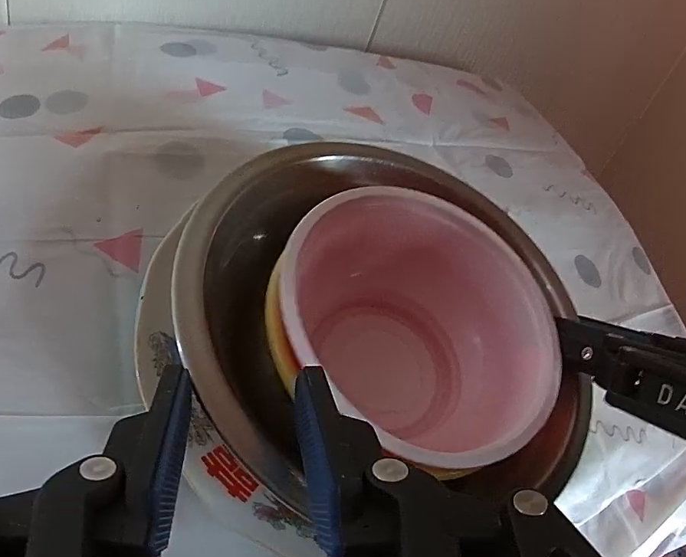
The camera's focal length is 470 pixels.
From the look of it, the surface at x=239, y=425 is 11.9 cm from the camera.
Seen from the camera, the matt pink plastic bowl seen at x=421, y=326 lies at a depth of 19.9 cm.
Measured point to point, the matt pink plastic bowl seen at x=421, y=326 and the surface at x=207, y=79 are 24.6 cm apart.
The distance between the lens and the surface at x=367, y=61 is 42.8 cm.
Taking depth into account, the surface at x=239, y=425 and the surface at x=375, y=24 are 50.4 cm apart.
A straight line from the surface at x=54, y=450 to the surface at x=367, y=61 would be 42.0 cm long.
The distance from the camera to the surface at x=54, y=450 is 13.9 cm.
As the crow flies, the surface at x=24, y=196 to the surface at x=533, y=400 is 25.3 cm.
